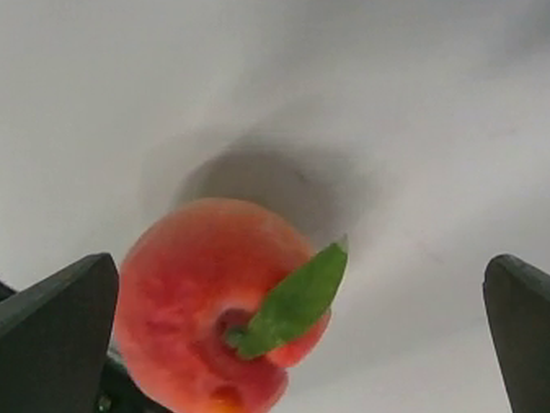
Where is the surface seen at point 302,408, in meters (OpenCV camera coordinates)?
(0.014, 0.107, 0.345)

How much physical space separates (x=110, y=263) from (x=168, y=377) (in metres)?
0.060

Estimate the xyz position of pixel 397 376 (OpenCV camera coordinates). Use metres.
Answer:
(0.059, 0.081, 0.310)

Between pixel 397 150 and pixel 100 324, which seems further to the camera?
pixel 397 150

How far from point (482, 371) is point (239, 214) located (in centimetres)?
16.2

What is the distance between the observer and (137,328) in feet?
0.634

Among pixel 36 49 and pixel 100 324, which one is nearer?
pixel 100 324

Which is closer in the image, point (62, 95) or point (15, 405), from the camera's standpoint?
point (15, 405)

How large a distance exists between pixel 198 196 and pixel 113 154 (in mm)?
35

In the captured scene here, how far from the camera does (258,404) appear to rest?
20.3 centimetres

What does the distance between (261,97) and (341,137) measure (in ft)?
0.100

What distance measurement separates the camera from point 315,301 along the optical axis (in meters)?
0.184

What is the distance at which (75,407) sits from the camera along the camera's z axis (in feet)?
0.415

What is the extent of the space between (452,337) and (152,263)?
0.497 feet

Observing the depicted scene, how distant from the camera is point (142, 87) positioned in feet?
0.713

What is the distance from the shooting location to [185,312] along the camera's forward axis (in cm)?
18.8

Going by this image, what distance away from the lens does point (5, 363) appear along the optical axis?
0.097m

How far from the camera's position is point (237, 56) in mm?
202

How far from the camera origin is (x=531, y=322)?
118 mm

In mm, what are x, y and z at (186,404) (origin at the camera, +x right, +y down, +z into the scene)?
(-27, 60, 199)

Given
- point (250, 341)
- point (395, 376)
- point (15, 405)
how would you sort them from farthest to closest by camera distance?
1. point (395, 376)
2. point (250, 341)
3. point (15, 405)

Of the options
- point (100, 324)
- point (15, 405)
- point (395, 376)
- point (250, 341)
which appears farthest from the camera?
point (395, 376)

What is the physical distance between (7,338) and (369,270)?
0.593 feet
